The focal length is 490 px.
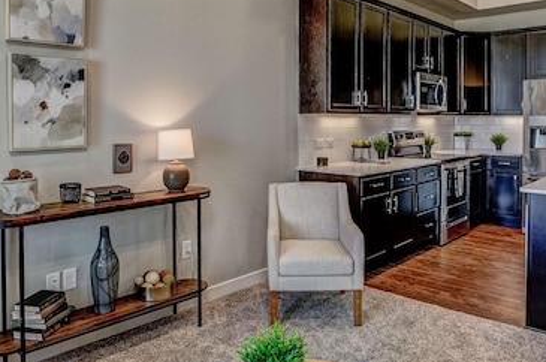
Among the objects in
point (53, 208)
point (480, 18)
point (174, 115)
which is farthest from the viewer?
point (480, 18)

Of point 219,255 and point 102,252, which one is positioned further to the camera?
point 219,255

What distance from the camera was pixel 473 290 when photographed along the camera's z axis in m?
4.00

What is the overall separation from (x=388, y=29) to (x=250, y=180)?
2260mm

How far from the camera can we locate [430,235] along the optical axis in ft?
17.2

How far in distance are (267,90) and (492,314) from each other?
2.40 m

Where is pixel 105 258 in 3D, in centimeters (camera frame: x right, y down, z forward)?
(-97, 44, 289)

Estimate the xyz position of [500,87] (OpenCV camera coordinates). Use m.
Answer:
(3.03, -1.26, 6.37)

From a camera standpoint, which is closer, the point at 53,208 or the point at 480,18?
the point at 53,208

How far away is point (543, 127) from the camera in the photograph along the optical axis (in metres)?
5.87

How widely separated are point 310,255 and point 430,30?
3.70 meters

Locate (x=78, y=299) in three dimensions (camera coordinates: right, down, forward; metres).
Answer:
(-1.17, 0.70, 3.03)

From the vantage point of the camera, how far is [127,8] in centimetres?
307

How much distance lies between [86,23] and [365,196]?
2.55 metres

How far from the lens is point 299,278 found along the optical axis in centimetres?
329

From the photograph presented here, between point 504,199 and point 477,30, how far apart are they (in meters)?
2.49

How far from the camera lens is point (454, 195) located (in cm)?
566

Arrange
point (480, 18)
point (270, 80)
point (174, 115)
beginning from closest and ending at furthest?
point (174, 115), point (270, 80), point (480, 18)

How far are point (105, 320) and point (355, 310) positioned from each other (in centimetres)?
157

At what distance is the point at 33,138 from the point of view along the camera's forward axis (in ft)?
8.83

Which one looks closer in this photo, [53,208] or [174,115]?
[53,208]

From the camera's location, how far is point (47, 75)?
270 centimetres

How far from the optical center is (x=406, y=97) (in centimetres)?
534
